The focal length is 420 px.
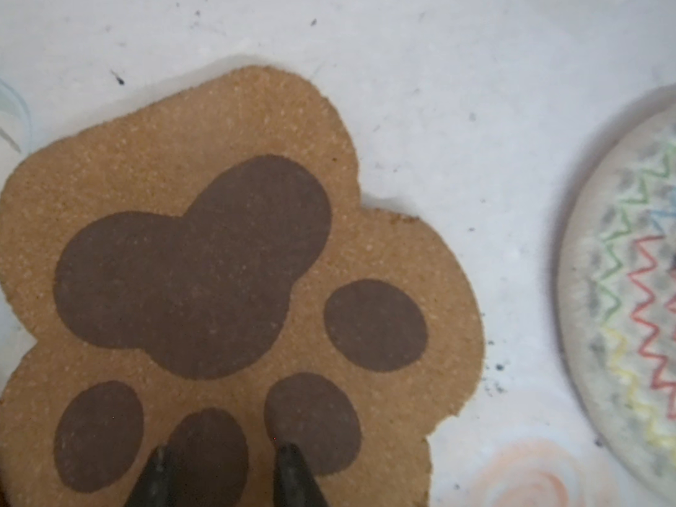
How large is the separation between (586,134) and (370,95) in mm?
56

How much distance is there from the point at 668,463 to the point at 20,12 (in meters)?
0.19

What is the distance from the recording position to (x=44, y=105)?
0.09 m

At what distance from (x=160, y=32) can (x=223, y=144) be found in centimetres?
3.4

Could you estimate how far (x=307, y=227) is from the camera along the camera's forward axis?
0.335ft

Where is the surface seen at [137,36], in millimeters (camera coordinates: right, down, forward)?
(-51, -53, 97)

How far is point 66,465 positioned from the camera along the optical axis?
0.09 metres

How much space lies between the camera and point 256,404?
0.10 m

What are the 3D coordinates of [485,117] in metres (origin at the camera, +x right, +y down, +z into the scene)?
(0.036, -0.033, 0.121)

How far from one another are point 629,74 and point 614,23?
0.01 m

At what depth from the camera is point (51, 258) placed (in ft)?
0.28

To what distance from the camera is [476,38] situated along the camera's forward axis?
4.76 inches

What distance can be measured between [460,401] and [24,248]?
10.9 centimetres

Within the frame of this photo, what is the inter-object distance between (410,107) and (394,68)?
1.0 cm

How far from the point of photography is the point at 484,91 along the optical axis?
0.12 meters

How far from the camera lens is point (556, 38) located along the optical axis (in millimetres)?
127

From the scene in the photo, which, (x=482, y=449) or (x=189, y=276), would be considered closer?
(x=189, y=276)

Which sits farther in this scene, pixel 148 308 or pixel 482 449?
pixel 482 449

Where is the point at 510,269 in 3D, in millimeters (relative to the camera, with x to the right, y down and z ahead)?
(41, 3, 122)

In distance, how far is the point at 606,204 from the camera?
12.2cm

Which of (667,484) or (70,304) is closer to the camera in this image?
(70,304)
